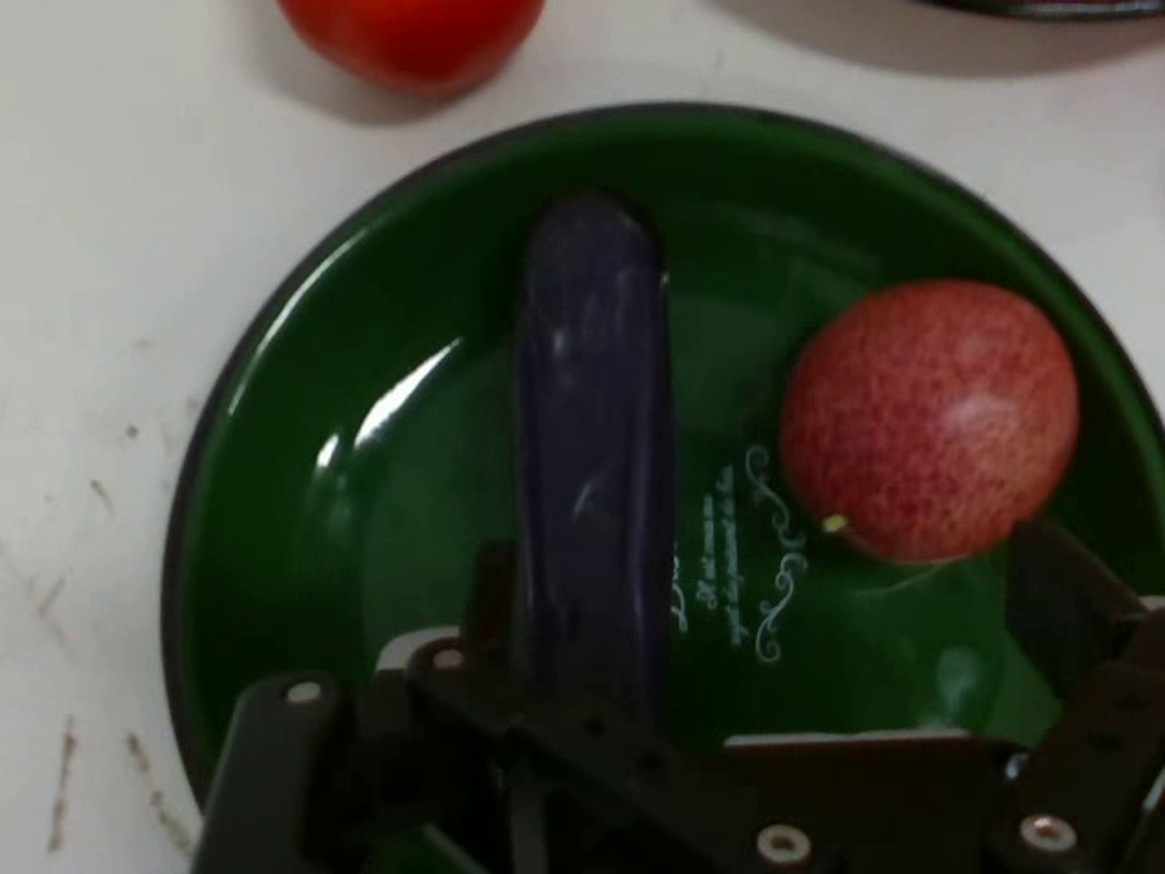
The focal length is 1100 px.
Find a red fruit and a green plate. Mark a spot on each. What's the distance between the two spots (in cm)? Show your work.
Red fruit: pixel (932, 414), depth ≈ 21.4 cm
Green plate: pixel (350, 474), depth ≈ 26.8 cm
Offset in the image plane ≈ 12.5 cm
Depth offset = 26.8 - 21.4 = 5.4 cm
Straight-line distance = √(offset in the image plane² + depth offset²) = √(12.5² + 5.4²) = 13.6 cm
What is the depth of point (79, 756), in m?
0.254
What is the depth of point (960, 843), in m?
0.101
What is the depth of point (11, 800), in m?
0.252
